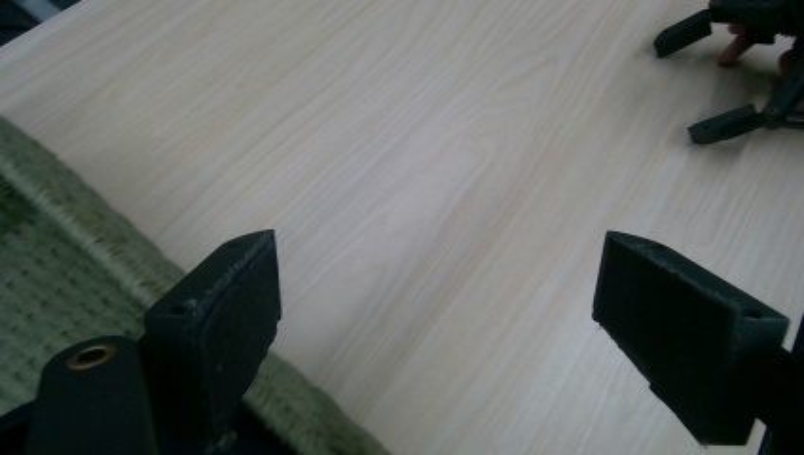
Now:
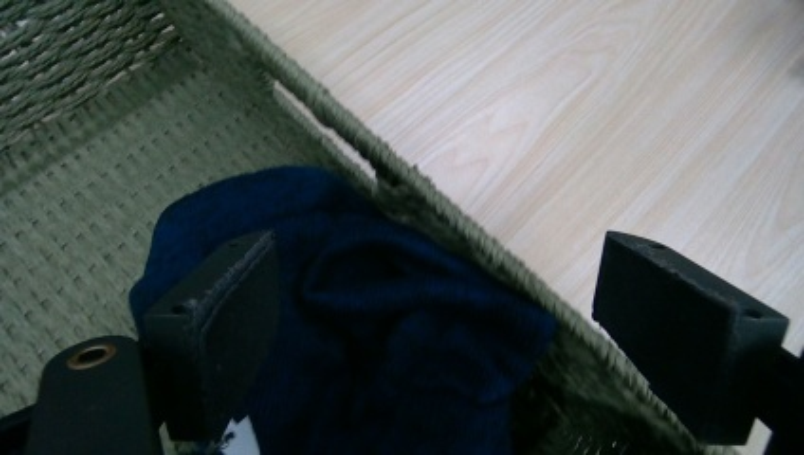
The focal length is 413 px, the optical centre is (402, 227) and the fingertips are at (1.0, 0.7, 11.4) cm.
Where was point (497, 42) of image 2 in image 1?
[390, 133]
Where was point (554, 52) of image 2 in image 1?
[447, 138]
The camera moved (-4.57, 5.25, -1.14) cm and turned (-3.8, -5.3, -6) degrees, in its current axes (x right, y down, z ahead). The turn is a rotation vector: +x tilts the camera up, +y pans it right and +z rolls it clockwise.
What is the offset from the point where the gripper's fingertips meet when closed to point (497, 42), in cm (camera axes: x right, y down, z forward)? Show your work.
In image 1: (390, 133)
Lens distortion: small
Without the rotation = (390, 133) rotated by (3.8, 5.3, 6) degrees = (440, 105)
Disparity in y = 105 - 42 = 63 px
Pixels from centre = 105 - 227 = -122 px
Depth = (focal length * move down - pixels from centre * move ahead) / disparity = (413 * 5.25 - (-122) * (-1.14)) / 63 = (2168.25 - 139.08) / 63 = 2029.17 / 63 = 32.2 cm
Right of the camera = (x - centre x) * depth / focal length = (497 - 402) * 32.2 / 413 = 7.4 cm
Down from the camera = (y - centre y) * depth / focal length = (42 - 227) * 32.2 / 413 = -14.4 cm
Offset = (right, down, depth) - fingertips = (7.4, -14.4, 32.2) - (1.0, 0.7, 11.4) = (6.4, -15.1, 20.8) cm
Would the fingertips close on that exact spot? no
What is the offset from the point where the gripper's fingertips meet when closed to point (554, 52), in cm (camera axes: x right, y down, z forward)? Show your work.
In image 1: (447, 138)
Lens distortion: small
Without the rotation = (447, 138) rotated by (3.8, 5.3, 6) degrees = (498, 115)
Disparity in y = 115 - 52 = 63 px
Pixels from centre = 115 - 227 = -112 px
Depth = (focal length * move down - pixels from centre * move ahead) / disparity = (413 * 5.25 - (-112) * (-1.14)) / 63 = (2168.25 - 127.68) / 63 = 2040.57 / 63 = 32.4 cm
Right of the camera: about 12.1 cm
Down from the camera: about -13.9 cm
Offset = (right, down, depth) - fingertips = (12.1, -13.9, 32.4) - (1.0, 0.7, 11.4) = (11.1, -14.6, 21.0) cm
Would the fingertips close on that exact spot? no
